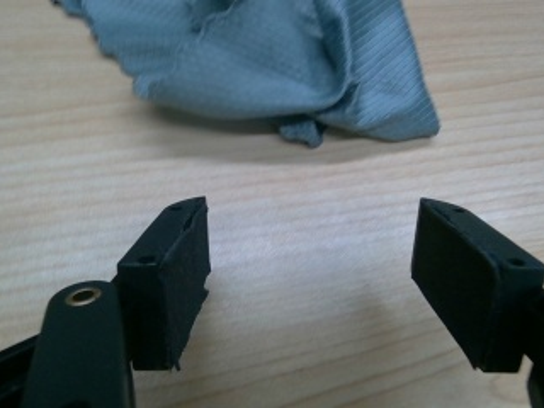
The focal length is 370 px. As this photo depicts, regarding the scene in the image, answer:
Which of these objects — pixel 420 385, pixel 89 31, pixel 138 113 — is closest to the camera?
pixel 420 385

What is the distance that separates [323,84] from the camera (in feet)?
0.483

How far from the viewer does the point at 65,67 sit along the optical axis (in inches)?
6.24

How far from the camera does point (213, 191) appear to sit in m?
0.132

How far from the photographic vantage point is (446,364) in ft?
0.351

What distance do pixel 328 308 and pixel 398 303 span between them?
2.3cm

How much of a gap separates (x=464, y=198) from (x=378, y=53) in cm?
6.9

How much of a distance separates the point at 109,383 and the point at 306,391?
0.219 feet

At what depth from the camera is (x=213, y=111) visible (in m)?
0.137

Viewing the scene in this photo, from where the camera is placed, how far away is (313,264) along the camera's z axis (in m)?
0.120

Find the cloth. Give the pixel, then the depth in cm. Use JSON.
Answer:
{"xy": [272, 68], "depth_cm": 14.1}

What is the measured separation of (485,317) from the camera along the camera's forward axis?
69 mm

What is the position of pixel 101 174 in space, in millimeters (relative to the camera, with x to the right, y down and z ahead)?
(-61, -11, 132)

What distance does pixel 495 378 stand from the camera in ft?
0.348

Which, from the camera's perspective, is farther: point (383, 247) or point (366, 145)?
point (366, 145)

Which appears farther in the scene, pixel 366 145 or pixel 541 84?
pixel 541 84

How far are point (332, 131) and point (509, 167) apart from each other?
2.88 inches

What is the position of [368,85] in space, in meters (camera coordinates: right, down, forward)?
(0.039, -0.048, 0.149)
